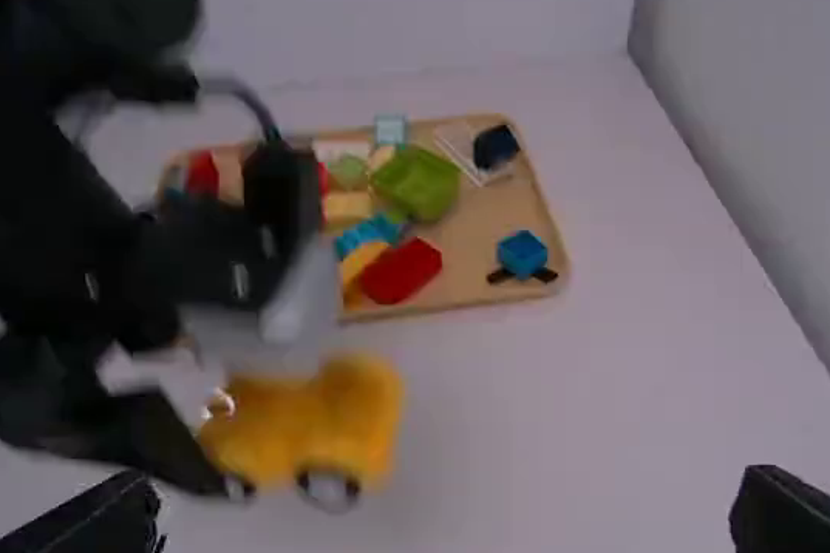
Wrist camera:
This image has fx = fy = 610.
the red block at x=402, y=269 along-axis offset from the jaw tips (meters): 0.388
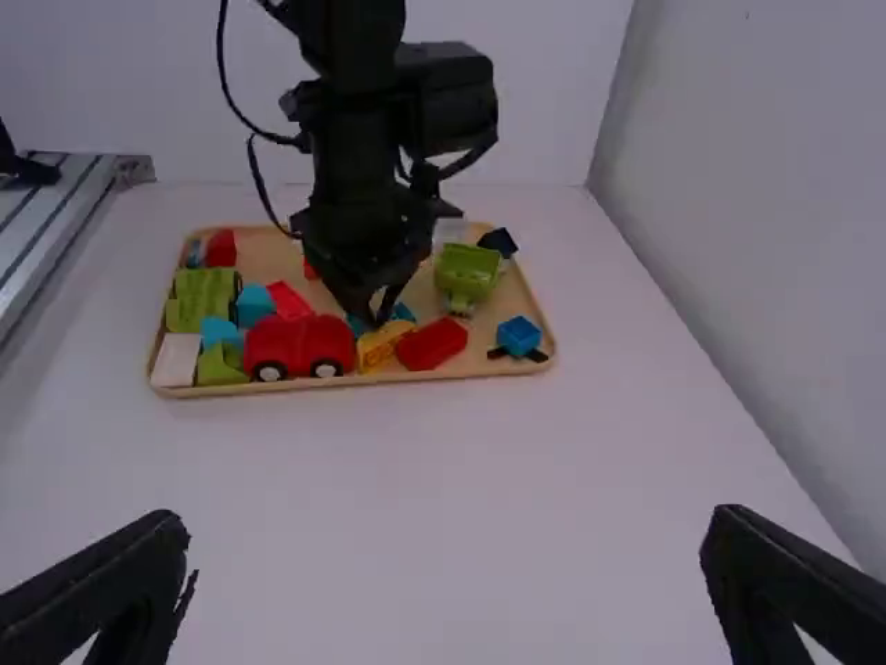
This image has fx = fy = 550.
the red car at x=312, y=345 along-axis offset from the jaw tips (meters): 0.356
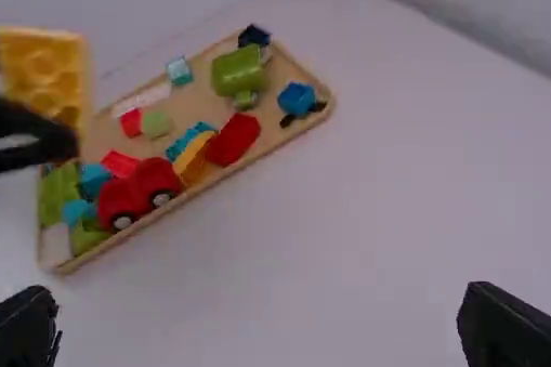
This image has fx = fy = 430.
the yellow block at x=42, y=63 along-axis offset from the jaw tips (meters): 0.107
